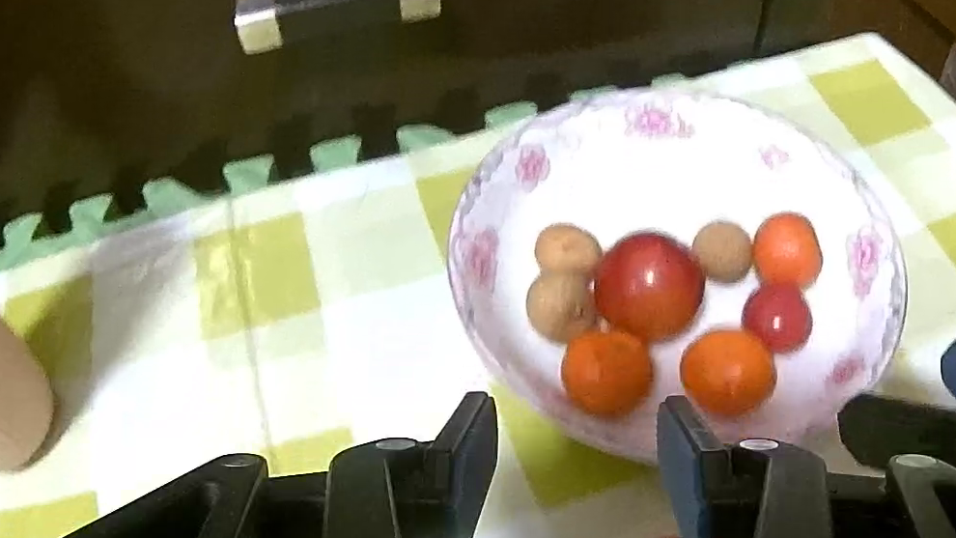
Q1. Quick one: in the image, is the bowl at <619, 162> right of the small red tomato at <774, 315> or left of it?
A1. Left

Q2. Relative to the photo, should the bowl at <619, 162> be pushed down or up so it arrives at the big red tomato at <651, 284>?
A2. Down

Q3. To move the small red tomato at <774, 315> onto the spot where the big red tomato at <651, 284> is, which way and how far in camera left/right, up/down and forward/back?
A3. Left 4.9 cm; up 1.3 cm; back 1.0 cm

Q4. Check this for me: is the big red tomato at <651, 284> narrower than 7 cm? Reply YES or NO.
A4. YES

